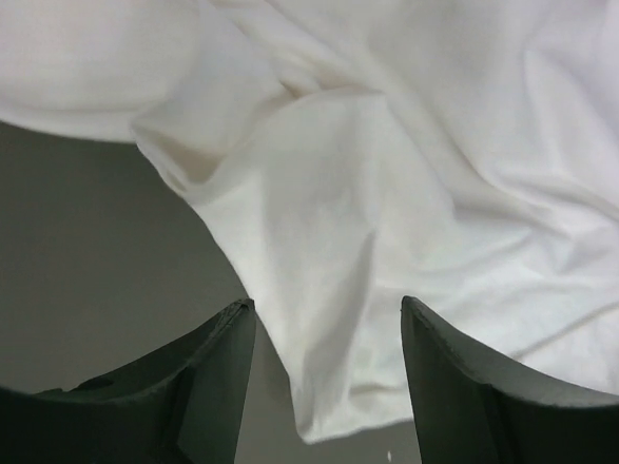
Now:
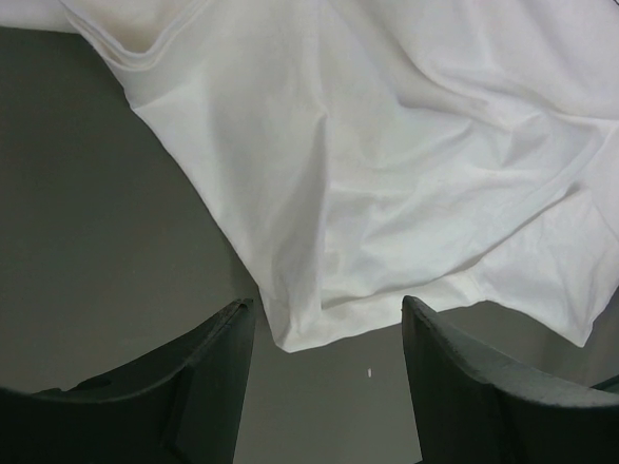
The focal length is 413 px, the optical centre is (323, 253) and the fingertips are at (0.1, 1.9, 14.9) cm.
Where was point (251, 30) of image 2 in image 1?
[312, 149]
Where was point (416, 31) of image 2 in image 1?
[482, 141]
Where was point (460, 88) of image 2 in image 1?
[523, 195]
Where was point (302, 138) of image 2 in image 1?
[349, 248]
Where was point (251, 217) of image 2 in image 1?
[290, 311]
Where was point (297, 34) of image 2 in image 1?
[357, 157]
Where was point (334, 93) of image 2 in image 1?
[387, 205]
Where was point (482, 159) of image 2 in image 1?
[537, 266]
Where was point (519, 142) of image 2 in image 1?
[580, 252]
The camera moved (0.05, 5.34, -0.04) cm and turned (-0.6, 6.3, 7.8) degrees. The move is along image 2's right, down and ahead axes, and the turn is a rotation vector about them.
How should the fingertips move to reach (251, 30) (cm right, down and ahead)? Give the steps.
Match in image 1: (312, 149)
Lens distortion: small
Corrected for the turn = (312, 149) rotated by (0.6, -6.3, -7.8) degrees = (252, 149)
Disparity in y = 149 − 30 = 119 px
Pixels from centre = 149 − 253 = -104 px
Depth = (focal length × move down − pixels from centre × move ahead) / disparity = (413 × 5.34 − (-104) × (-0.04)) / 119 = (2205.42 − 4.16) / 119 = 2201.26 / 119 = 18.5 cm
Right of the camera = (x − centre x) × depth / focal length = (251 − 323) × 18.5 / 413 = -3.2 cm
Down from the camera = (y − centre y) × depth / focal length = (30 − 253) × 18.5 / 413 = -10.0 cm
From the fingertips = (right, down, depth) − fingertips = (-3.2, -10.0, 18.5) − (0.1, 1.9, 14.9) = (-3.3, -11.9, 3.6) cm
Between the fingers? no
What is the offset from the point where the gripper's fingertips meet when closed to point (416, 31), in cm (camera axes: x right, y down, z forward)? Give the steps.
Match in image 1: (482, 141)
Lens distortion: small
Corrected for the turn = (482, 141) rotated by (0.6, -6.3, -7.8) degrees = (416, 123)
Disparity in y = 123 − 31 = 92 px
Pixels from centre = 123 − 253 = -130 px
Depth = (focal length × move down − pixels from centre × move ahead) / disparity = (413 × 5.34 − (-130) × (-0.04)) / 92 = (2205.42 − 5.2) / 92 = 2200.22 / 92 = 23.9 cm
Right of the camera ≈ 5.4 cm
Down from the camera ≈ -13.0 cm
From the fingertips = (right, down, depth) − fingertips = (5.4, -13.0, 23.9) − (0.1, 1.9, 14.9) = (5.3, -14.9, 9.0) cm
Between the fingers? no
